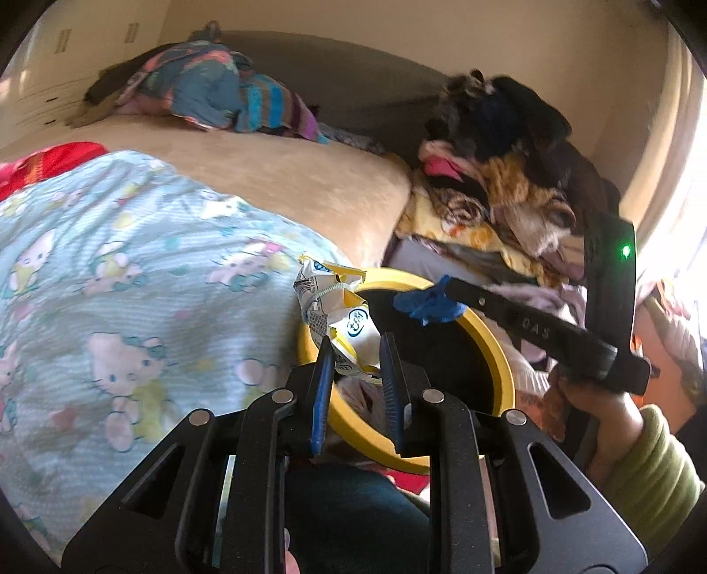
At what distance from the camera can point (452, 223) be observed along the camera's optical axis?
97.0cm

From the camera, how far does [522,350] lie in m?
0.660

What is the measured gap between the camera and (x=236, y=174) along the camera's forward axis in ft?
1.909

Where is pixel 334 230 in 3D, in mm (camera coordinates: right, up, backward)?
(-36, 97, -513)

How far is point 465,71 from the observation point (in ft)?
4.035

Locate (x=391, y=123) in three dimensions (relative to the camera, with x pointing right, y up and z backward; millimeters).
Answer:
(213, 887, -1341)

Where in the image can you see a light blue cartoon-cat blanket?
(110, 287)

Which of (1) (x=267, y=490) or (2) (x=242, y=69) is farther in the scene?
(2) (x=242, y=69)

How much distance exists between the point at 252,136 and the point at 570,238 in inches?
51.24

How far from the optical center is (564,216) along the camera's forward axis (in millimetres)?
752

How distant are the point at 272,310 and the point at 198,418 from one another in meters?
0.223

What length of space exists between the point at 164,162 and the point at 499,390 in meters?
0.795

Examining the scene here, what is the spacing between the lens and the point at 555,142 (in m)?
0.626

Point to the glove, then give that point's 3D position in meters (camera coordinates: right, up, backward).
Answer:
[428, 303], at (0.069, -0.020, -0.243)

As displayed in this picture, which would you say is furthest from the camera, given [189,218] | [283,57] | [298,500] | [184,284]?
[283,57]

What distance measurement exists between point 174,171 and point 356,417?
0.623 metres

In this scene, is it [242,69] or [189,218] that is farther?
[242,69]

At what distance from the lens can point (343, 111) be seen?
4.476 feet

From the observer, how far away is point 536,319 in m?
0.135
